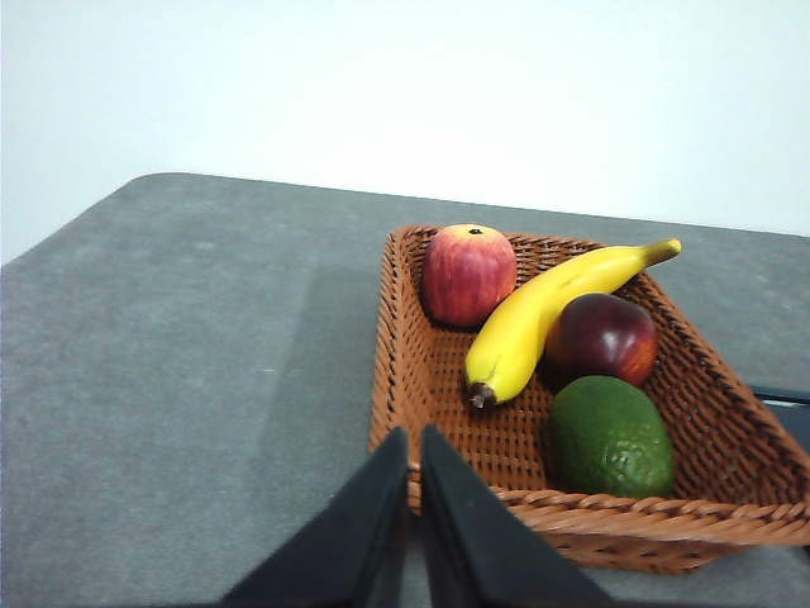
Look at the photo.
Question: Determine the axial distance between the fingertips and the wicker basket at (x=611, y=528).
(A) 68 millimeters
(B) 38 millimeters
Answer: (A) 68 millimeters

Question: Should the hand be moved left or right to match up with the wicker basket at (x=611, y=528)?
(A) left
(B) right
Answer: (B) right

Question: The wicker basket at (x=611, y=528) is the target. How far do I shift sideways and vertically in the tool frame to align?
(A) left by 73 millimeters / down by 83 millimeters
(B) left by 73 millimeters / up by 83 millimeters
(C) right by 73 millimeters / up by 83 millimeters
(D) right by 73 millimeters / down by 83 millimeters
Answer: (D) right by 73 millimeters / down by 83 millimeters

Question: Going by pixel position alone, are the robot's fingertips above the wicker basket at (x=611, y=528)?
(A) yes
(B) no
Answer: (A) yes

